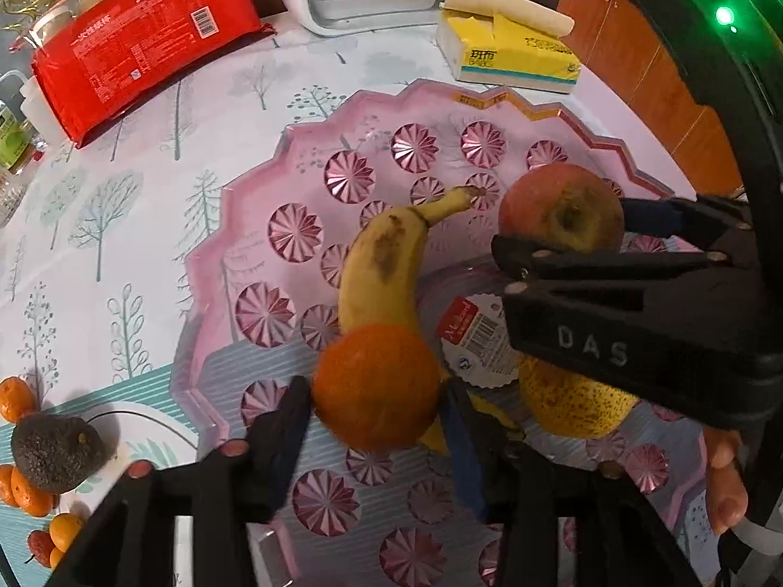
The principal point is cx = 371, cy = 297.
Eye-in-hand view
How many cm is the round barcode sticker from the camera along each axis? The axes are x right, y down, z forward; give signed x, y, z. (5.8, 2.7, 17.4)
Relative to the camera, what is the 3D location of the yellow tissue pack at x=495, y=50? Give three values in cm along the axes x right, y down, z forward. (11.5, -23.2, 22.7)
